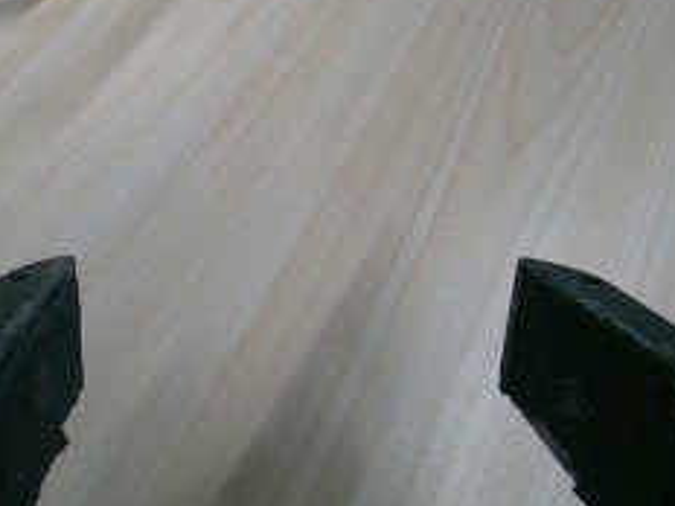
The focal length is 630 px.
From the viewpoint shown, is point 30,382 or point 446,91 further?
point 446,91

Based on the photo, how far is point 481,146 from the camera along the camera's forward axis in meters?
0.175

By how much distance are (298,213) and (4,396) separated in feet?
0.318

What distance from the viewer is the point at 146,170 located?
148 millimetres

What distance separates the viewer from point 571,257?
16.8 centimetres

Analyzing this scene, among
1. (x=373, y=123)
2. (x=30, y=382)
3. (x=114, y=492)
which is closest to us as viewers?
(x=30, y=382)

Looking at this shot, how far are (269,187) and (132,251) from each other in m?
0.037

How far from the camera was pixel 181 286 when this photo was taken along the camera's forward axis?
0.454ft

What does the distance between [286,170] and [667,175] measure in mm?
106

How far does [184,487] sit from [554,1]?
0.176 metres

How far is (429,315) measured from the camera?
0.151 metres

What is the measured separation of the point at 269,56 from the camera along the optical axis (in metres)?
0.170

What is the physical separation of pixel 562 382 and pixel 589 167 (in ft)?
0.355

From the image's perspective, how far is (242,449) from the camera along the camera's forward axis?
128 mm

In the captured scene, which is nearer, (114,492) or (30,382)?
(30,382)

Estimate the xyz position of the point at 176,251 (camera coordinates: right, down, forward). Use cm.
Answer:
(-3.7, 0.0, 14.1)

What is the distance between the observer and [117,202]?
14.2 cm

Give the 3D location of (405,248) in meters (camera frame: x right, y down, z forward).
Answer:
(0.016, -0.001, 0.157)

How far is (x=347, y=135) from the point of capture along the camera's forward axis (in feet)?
0.545

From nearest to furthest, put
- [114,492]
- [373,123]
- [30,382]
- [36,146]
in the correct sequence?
[30,382]
[114,492]
[36,146]
[373,123]

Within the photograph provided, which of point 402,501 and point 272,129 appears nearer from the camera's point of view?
point 402,501

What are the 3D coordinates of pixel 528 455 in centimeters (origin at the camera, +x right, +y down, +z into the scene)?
(4.1, 4.4, 14.4)

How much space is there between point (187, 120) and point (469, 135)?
75 mm
